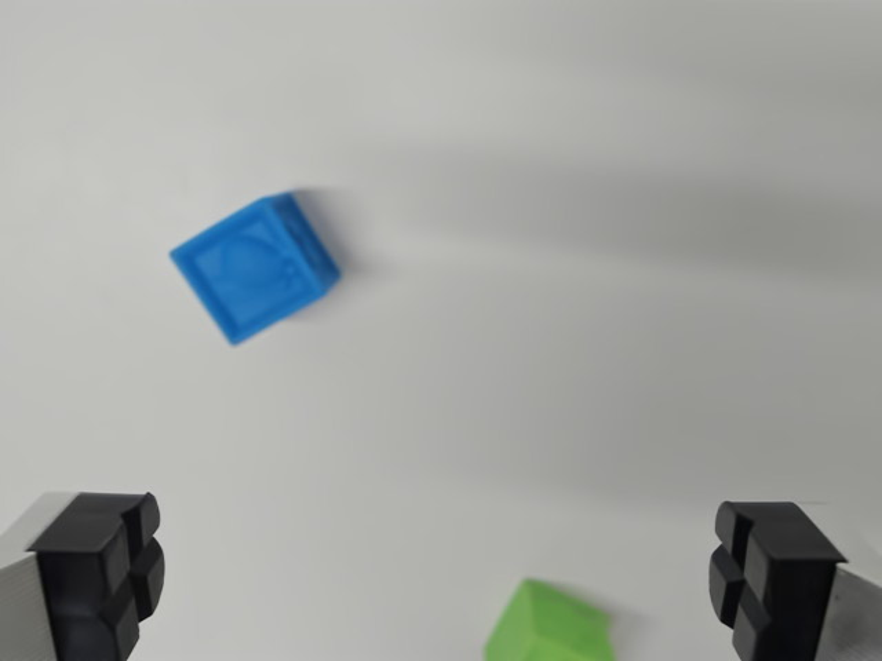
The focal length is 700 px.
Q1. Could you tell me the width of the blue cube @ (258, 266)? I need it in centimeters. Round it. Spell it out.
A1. seven centimetres

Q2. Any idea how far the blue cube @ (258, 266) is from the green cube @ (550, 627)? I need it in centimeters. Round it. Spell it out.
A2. twenty-five centimetres

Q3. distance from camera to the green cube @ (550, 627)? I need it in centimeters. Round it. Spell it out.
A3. thirty-nine centimetres

